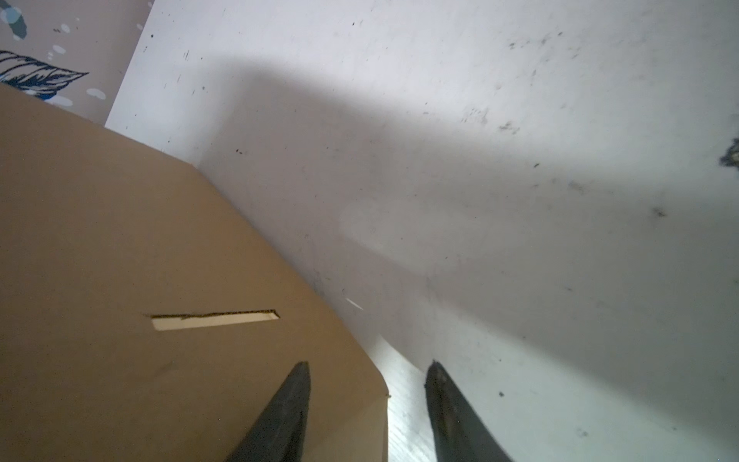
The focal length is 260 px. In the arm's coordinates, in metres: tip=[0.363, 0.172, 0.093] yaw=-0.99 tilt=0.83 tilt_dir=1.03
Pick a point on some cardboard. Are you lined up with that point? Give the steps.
Cardboard: pixel (127, 244)
Going straight down, the gripper lands at: (424, 345)
Offset right in the image ~ -0.102 m
Offset up in the image ~ 0.047 m
Image right, in the arm's axes = (cos(yaw), sin(yaw)) = (cos(-0.99), sin(-0.99)) = (0.549, -0.836)
Image up, in the arm's axes = (-sin(yaw), cos(yaw)) = (0.836, 0.549)
Move = offset right * image right + offset up * image up = -0.102 * (0.549, -0.836) + 0.047 * (0.836, 0.549) = (-0.017, 0.111) m
New position = tip + move = (0.363, 0.172) + (-0.017, 0.111) = (0.346, 0.283) m
Distance to move = sqrt((-0.017)**2 + 0.111**2) = 0.112 m
Lined up (within 0.02 m)? 0.112 >= 0.02, so no
